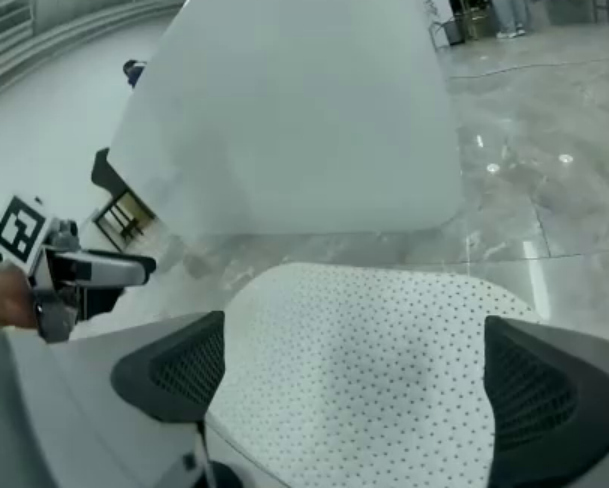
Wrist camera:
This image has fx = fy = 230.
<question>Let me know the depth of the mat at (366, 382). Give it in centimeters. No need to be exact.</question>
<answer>Roughly 31 centimeters.</answer>
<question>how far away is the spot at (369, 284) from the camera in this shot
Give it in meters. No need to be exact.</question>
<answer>About 0.41 meters from the camera.</answer>
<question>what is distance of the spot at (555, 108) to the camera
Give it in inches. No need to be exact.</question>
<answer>Around 14 inches.</answer>
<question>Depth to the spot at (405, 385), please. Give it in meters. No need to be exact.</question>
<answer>The depth is 0.27 meters.</answer>
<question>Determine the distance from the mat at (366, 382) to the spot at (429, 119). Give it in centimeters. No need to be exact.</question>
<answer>approx 40 centimeters</answer>
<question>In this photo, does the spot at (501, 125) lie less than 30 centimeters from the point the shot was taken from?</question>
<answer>No.</answer>
